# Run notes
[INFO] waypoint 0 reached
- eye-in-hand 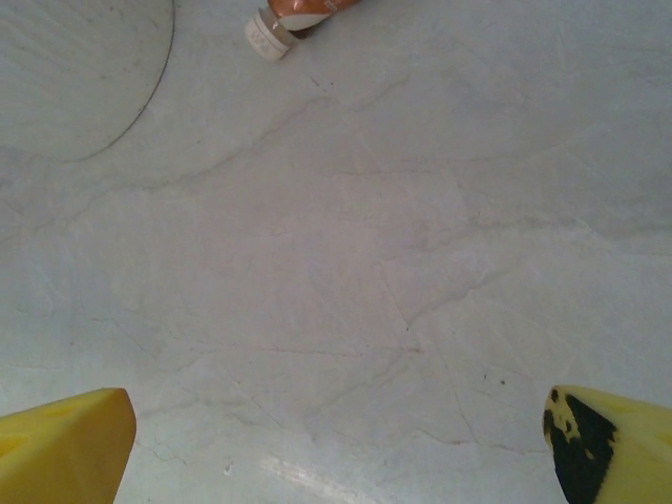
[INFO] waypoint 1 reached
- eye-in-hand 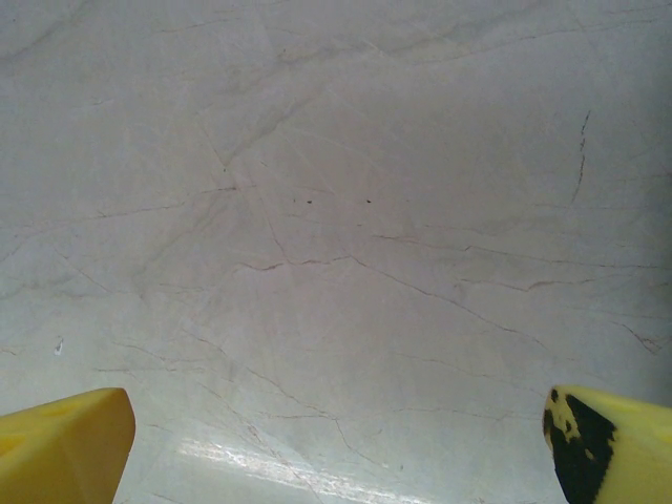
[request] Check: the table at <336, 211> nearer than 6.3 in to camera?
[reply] No.
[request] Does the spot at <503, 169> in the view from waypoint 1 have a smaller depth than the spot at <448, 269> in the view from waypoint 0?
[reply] Yes.
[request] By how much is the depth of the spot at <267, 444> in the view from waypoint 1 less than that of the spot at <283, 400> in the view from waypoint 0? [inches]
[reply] 2.0 in.
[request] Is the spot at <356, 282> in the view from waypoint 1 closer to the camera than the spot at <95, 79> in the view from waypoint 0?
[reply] Yes.
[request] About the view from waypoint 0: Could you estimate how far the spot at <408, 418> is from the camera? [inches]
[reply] Approx. 9.5 in.
